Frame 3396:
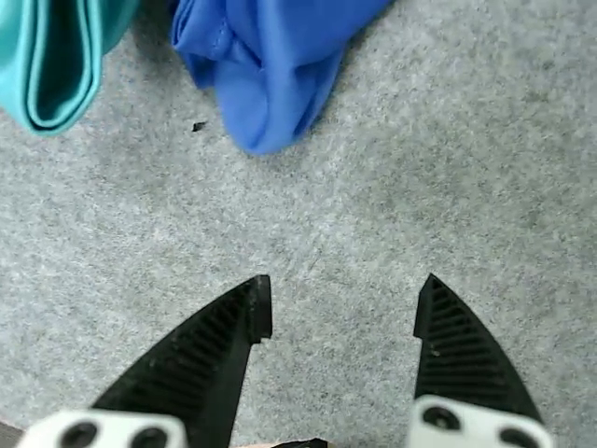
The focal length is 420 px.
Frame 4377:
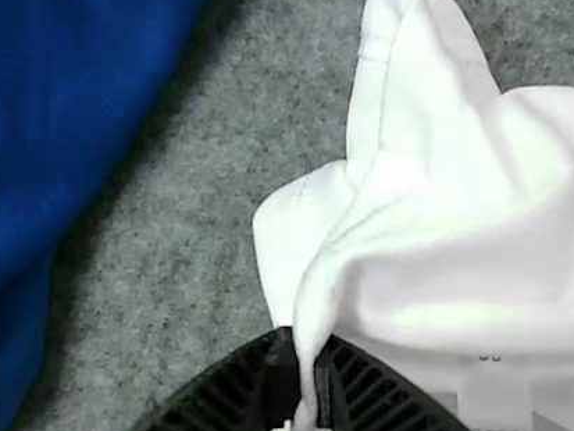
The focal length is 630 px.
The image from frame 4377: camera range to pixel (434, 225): 131 mm
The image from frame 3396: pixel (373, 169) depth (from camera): 195 mm
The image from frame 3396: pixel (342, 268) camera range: 210 mm
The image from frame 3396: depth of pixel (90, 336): 224 mm
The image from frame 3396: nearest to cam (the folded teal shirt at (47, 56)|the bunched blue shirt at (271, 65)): The folded teal shirt
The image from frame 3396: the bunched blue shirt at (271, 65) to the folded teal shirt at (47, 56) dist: 66 mm
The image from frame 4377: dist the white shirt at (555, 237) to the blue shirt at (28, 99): 119 mm
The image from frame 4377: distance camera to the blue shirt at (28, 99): 147 mm
